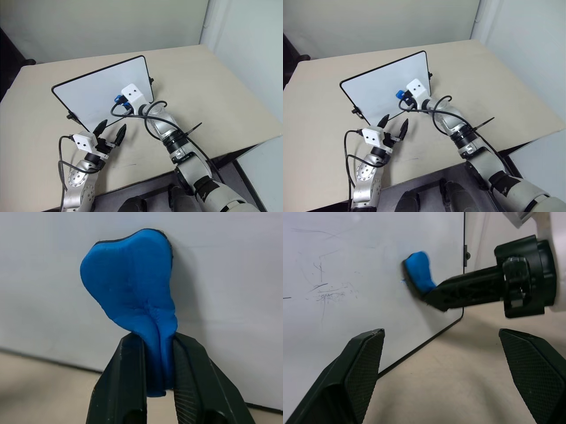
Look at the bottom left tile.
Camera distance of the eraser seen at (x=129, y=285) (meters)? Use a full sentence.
In this image, the depth of the eraser seen at (x=129, y=285) is roughly 0.093 meters.
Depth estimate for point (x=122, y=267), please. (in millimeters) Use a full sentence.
From the viewpoint of this photo, point (x=122, y=267) is 90 millimeters away.
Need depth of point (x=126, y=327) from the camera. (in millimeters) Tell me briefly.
The range from the camera to point (x=126, y=327) is 93 millimeters.
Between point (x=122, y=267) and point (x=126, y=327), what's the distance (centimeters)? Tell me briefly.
Point (x=122, y=267) and point (x=126, y=327) sit about 2.4 centimeters from each other.
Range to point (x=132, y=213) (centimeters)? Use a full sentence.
From where the picture was taken, point (x=132, y=213) is about 9.0 centimeters away.
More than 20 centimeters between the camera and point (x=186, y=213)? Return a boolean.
False
